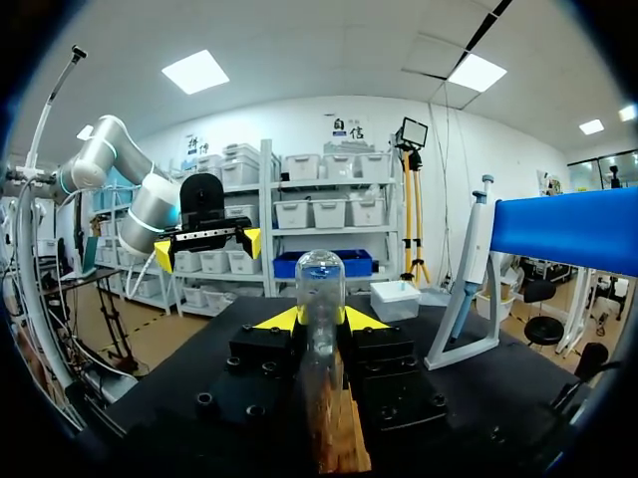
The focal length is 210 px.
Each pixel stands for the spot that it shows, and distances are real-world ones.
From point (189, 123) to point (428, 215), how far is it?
3.510m

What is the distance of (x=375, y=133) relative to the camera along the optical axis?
227.1cm

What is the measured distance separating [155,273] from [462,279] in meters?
2.760

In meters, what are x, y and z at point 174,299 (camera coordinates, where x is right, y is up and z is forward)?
(-1.842, -0.828, 2.040)

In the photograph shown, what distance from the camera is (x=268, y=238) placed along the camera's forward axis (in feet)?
5.969

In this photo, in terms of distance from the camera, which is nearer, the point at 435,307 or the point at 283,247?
the point at 435,307

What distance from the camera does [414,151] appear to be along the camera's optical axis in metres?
1.709

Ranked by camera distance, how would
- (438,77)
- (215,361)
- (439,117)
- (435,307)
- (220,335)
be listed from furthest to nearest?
(439,117)
(438,77)
(435,307)
(220,335)
(215,361)

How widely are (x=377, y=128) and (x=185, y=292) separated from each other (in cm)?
293.6

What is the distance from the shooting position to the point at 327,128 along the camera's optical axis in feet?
7.504

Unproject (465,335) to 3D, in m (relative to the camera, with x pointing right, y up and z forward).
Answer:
(0.298, -0.216, 0.329)

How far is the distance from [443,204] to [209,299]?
9.347ft

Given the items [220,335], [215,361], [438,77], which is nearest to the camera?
[215,361]

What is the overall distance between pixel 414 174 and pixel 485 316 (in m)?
1.617

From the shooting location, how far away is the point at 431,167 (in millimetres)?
2261

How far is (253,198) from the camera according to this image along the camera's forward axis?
2.217 metres

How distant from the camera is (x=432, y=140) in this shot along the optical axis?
2250mm

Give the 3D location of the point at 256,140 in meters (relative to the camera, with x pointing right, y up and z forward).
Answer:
(-0.816, 1.125, 2.316)

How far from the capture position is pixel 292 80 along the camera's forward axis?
1.914 m

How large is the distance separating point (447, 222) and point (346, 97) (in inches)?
79.42

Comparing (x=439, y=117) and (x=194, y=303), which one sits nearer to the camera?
(x=194, y=303)

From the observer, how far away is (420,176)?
89.29 inches

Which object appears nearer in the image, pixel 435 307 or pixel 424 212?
pixel 435 307
